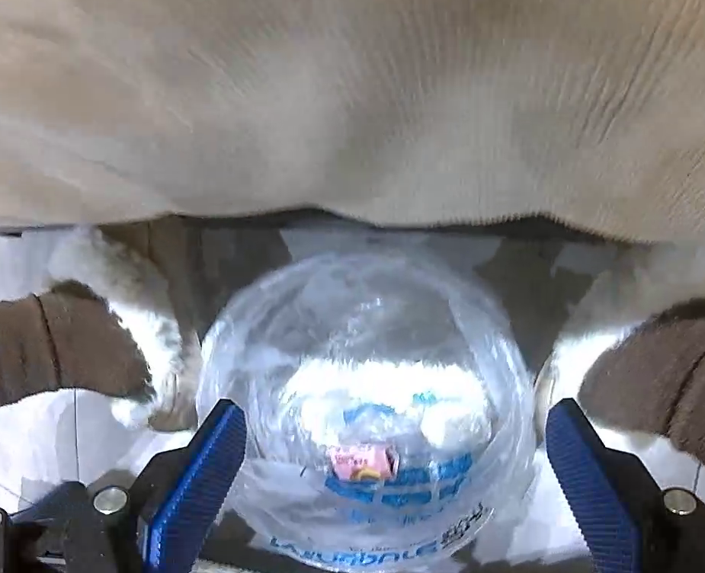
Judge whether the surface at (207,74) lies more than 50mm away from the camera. Yep.
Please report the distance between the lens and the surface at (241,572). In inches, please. 14.3in.
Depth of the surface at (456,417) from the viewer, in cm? 40.1cm.
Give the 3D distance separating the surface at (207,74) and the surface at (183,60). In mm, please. 6mm.
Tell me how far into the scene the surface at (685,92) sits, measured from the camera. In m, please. 0.062m.
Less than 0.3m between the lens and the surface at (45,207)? Yep.
